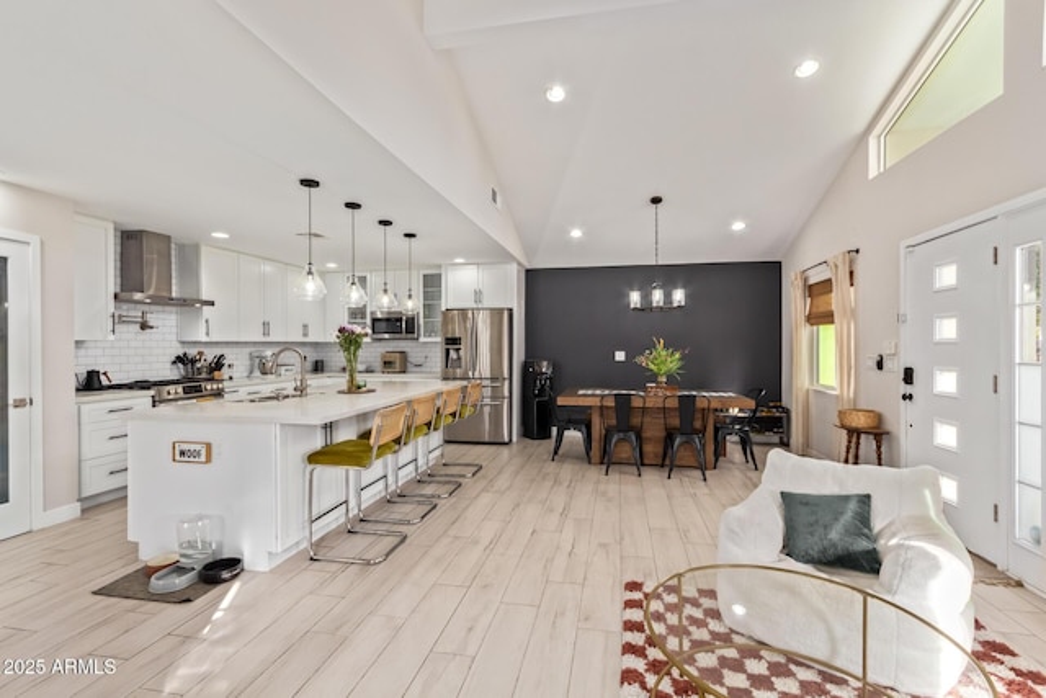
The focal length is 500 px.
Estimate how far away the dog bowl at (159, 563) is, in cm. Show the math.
Endpoints: (146, 570), (176, 554)
Physical size ≈ 19.3 cm
Apparent size = √((176 − 146)² + (570 − 554)²) = 34 px
Distance = focal length × physical size / apparent size = 500 × 19.3 / 34 = 283.8 cm
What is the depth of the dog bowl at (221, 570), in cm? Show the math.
Endpoints: (198, 576), (243, 565)
Physical size ≈ 25.6 cm
Apparent size = √((243 − 198)² + (576 − 565)²) = 46 px
Distance = focal length × physical size / apparent size = 500 × 25.6 / 46 = 278.3 cm
